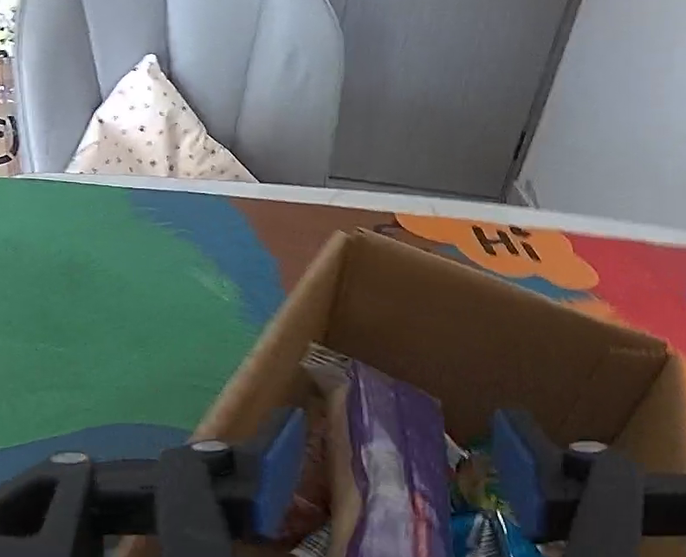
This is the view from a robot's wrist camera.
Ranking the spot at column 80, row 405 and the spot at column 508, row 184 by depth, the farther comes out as the spot at column 508, row 184.
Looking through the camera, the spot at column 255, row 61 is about 861 mm away.
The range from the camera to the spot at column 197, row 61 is 823 mm.
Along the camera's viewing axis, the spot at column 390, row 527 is 181 mm out.
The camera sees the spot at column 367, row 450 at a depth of 202 mm.
